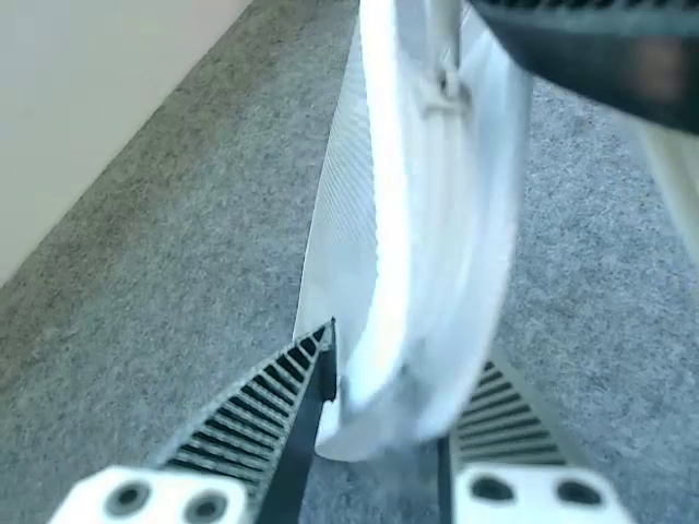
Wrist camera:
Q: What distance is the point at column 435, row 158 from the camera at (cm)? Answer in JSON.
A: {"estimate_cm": 8.9}
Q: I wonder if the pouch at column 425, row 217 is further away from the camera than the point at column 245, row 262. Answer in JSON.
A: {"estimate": false}
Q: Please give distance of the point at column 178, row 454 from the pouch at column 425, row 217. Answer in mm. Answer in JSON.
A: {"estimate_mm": 60}
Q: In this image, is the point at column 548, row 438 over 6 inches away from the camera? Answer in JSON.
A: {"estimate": false}
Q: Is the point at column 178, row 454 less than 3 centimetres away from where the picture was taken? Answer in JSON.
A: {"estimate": false}
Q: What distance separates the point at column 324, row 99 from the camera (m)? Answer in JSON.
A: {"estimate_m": 0.388}
